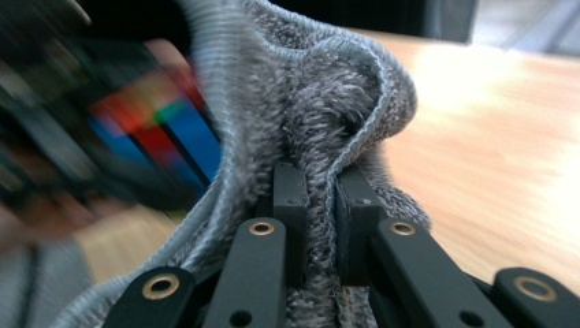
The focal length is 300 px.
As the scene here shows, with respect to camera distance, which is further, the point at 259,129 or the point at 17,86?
the point at 17,86

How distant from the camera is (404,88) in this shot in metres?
0.100

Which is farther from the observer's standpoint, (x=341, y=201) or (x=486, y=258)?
(x=486, y=258)

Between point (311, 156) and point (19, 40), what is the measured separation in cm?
12.9

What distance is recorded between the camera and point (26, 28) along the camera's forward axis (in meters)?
0.121

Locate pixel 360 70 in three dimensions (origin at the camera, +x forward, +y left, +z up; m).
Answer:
(0.101, -0.024, 0.032)

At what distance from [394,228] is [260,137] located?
2.06 inches

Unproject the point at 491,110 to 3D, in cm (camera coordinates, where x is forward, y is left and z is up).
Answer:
(36.8, -25.3, 6.7)

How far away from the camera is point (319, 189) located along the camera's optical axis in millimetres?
91

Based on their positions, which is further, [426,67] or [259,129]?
[426,67]

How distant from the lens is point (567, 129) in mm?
316

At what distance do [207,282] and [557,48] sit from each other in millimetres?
2073

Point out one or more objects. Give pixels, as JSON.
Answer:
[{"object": "cube", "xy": [157, 129]}]

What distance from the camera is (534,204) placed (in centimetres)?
25.3

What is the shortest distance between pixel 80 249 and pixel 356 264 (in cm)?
35.0

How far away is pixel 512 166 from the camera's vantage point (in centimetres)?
29.1

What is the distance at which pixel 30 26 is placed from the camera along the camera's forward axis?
122 millimetres

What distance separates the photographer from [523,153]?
30.1 centimetres
